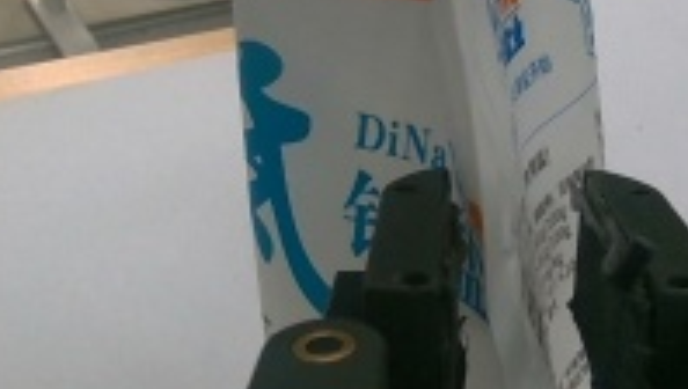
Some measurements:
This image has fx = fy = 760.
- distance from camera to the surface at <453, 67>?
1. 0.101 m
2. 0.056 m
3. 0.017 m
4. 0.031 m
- 1
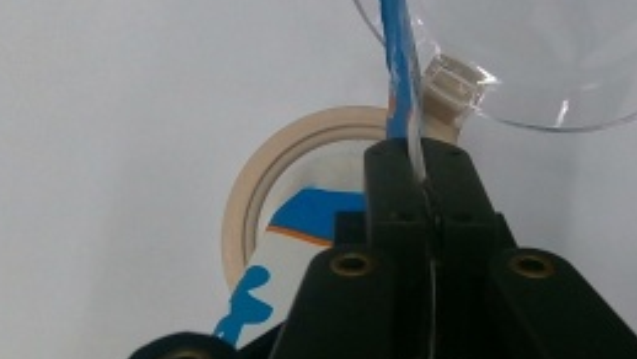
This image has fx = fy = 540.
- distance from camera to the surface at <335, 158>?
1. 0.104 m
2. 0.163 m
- 2
